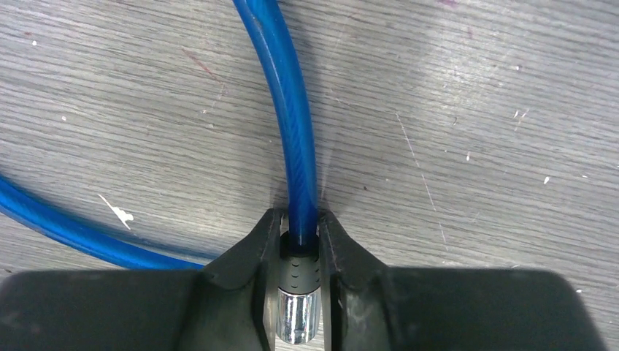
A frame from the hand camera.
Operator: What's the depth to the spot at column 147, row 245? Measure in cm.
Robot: 17.2 centimeters.
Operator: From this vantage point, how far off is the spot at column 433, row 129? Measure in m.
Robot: 0.122 meters.
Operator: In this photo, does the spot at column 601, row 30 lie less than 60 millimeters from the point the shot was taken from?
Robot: No.
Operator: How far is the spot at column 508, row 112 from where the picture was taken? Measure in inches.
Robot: 4.5 inches.
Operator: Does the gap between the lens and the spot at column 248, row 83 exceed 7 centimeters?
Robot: Yes.
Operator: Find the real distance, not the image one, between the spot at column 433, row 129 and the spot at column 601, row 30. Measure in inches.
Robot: 2.2 inches.
